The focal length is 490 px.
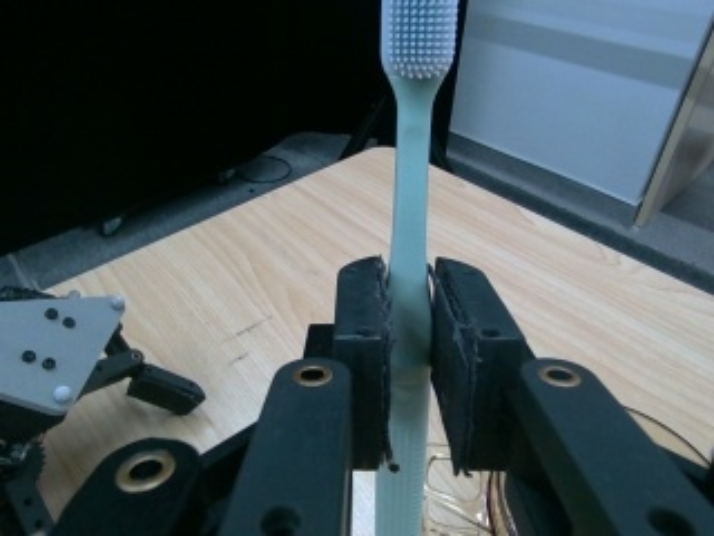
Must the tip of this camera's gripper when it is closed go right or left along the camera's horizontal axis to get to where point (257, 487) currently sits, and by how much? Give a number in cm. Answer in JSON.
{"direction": "left", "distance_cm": 2.1}

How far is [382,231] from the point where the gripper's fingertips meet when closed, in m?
0.335

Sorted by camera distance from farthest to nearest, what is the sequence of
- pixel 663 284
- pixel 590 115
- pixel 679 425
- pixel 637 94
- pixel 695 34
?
1. pixel 590 115
2. pixel 637 94
3. pixel 695 34
4. pixel 663 284
5. pixel 679 425

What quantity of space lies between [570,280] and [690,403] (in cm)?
12.3

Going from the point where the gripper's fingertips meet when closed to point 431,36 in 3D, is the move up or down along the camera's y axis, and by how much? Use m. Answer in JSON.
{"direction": "up", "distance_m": 0.051}

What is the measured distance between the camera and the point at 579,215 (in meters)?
1.540

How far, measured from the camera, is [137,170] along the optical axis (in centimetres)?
139.7

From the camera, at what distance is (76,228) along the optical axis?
5.005 feet

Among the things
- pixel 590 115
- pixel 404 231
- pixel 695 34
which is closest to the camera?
pixel 404 231

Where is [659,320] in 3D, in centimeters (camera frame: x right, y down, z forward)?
(22.3, 3.9, 35.3)

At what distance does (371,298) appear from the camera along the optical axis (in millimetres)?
88

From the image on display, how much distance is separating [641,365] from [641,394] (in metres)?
0.025

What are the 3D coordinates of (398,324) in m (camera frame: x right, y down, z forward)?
(0.009, 0.012, 0.101)

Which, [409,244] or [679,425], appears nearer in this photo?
[409,244]

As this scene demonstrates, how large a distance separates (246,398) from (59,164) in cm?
123.0

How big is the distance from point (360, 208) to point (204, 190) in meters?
1.348

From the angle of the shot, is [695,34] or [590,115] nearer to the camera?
[695,34]

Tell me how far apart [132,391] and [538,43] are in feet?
5.009

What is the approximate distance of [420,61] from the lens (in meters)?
0.095

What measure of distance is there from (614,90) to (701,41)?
8.92 inches

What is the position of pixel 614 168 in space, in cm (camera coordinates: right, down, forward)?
(78.0, -30.0, 144.6)

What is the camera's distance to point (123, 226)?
1540 mm

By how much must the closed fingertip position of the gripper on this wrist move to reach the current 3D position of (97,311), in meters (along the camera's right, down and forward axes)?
(-0.121, 0.012, 0.094)

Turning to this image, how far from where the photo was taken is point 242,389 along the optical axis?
0.314 metres

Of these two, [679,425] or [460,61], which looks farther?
[460,61]

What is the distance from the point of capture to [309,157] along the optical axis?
6.063 ft

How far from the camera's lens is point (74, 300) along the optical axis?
0.201 meters
